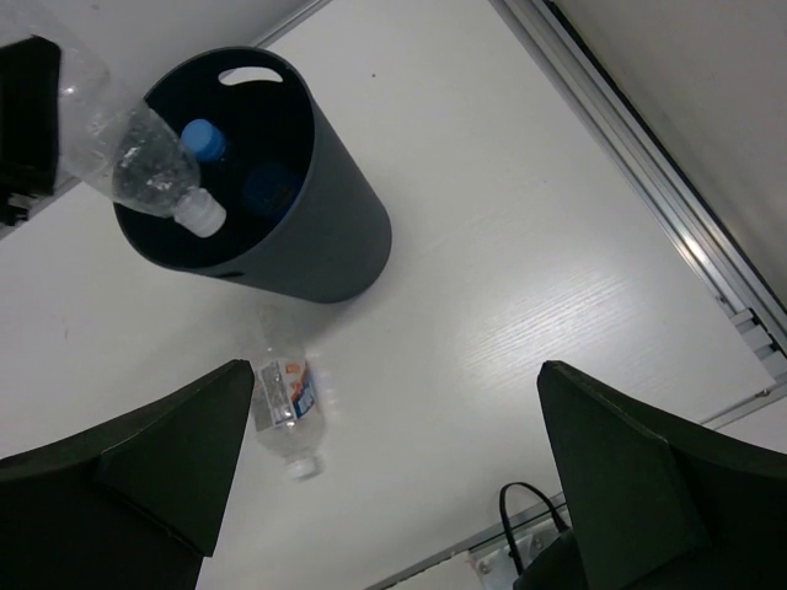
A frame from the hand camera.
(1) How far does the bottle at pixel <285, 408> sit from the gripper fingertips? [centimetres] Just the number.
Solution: 39.9
